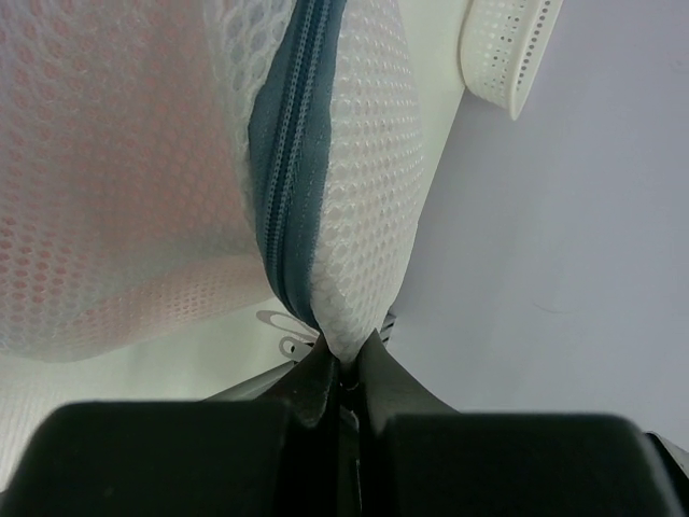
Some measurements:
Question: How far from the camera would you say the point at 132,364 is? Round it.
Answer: 23cm.

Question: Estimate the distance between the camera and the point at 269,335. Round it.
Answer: 37cm.

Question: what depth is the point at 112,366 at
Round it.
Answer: 22cm.

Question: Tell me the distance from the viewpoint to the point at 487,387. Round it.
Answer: 72cm.

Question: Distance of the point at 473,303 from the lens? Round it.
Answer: 73cm.

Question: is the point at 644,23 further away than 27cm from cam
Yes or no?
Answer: Yes.

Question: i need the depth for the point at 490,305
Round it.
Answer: 72cm.

